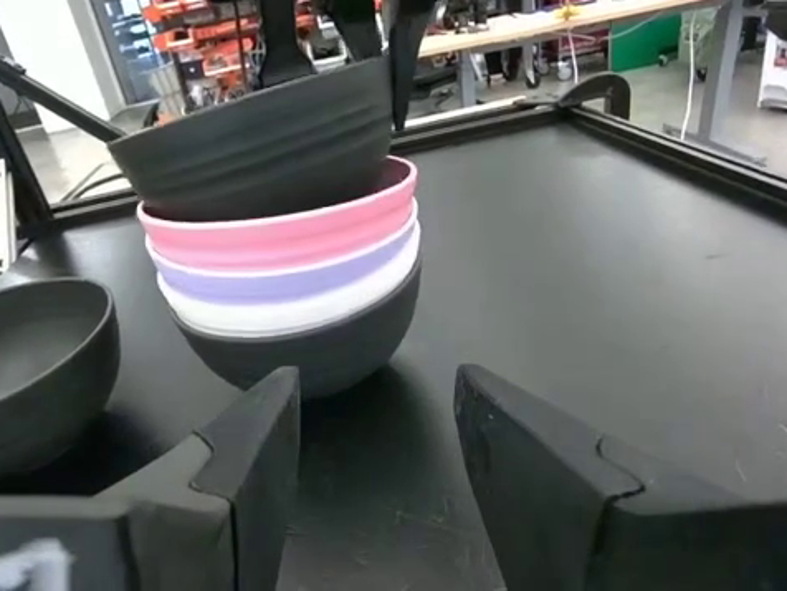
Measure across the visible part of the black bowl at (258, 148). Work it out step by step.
Physical size: about 12.4 cm
Edges: (135, 190), (390, 120)
Apparent size = sqrt((390 - 135)^2 + (190 - 120)^2) = 264 px
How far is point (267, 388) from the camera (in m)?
0.09
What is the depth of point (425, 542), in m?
0.23
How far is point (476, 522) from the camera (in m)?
0.23
